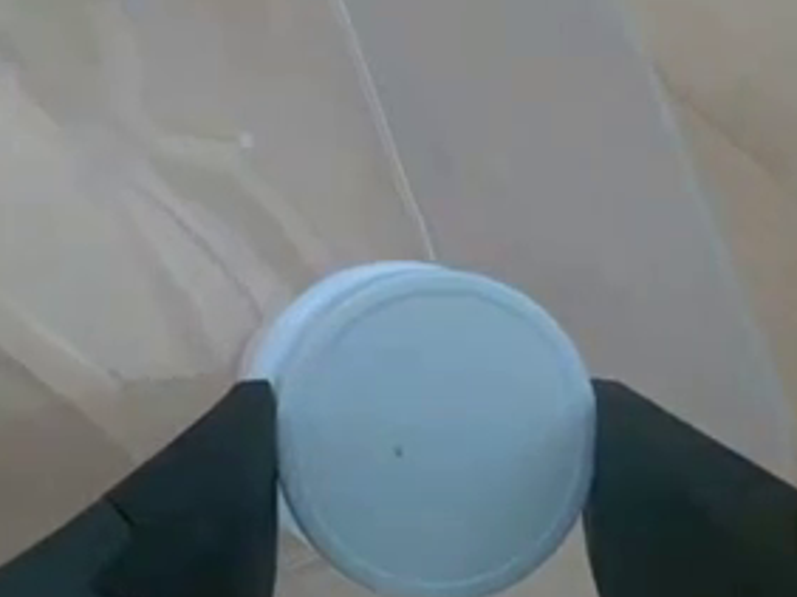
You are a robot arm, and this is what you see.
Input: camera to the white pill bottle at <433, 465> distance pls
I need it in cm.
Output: 9.5 cm
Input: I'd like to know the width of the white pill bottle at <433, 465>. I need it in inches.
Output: 1.4 in
